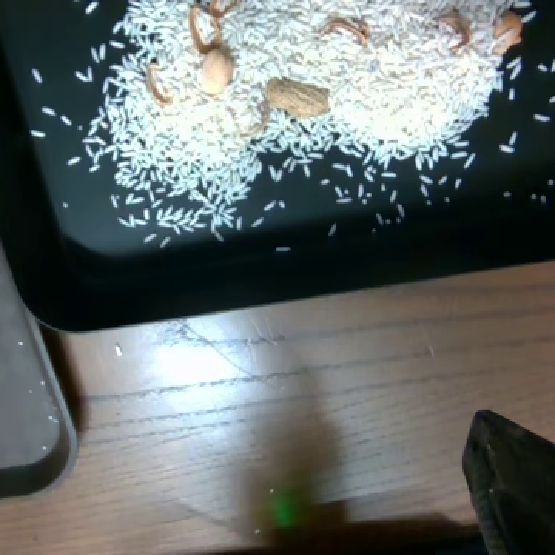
**Question:** Tell me how much farther the gripper must advance to line up with the black tray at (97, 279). [mm] Number only.
**Answer:** 163

**Question:** What side-to-side motion aligns the claw with the black tray? [mm] Number only. Positive means right.
**Answer:** -58

